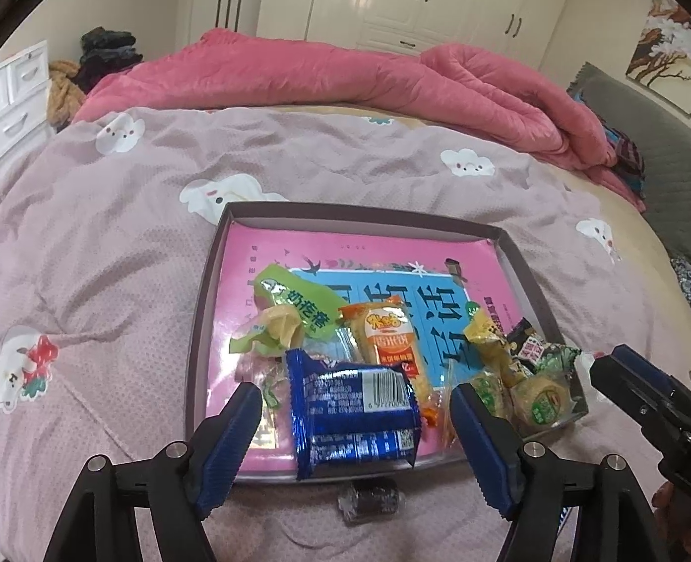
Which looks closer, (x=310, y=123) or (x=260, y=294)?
(x=260, y=294)

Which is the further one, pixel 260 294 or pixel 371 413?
pixel 260 294

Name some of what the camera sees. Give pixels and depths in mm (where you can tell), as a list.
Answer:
- grey headboard (662,140)
- shallow dark-rimmed box (365,211): 294 mm
- small dark snack (370,500): 141 mm
- cloud-print sheet (92,264)
- blue packet (355,413): 143 mm
- rolled pink quilt (414,90): 595 mm

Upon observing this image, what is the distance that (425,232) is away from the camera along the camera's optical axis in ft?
1.033

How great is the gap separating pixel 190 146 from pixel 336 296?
0.984 feet

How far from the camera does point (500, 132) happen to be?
64.4 centimetres

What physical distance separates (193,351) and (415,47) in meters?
2.638

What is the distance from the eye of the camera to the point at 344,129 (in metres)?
0.429

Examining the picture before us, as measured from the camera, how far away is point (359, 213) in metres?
0.294

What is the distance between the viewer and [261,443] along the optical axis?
0.543 ft

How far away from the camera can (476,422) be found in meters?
0.084

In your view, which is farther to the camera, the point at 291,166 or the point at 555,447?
the point at 291,166

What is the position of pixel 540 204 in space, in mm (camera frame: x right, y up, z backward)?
(318, 132, -419)

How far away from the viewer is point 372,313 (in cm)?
21.5

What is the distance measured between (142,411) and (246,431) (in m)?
0.124

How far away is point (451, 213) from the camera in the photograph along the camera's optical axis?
13.70 inches

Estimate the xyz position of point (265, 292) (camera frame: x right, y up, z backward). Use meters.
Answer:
(-0.059, -0.008, -0.221)

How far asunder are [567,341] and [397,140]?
371 mm
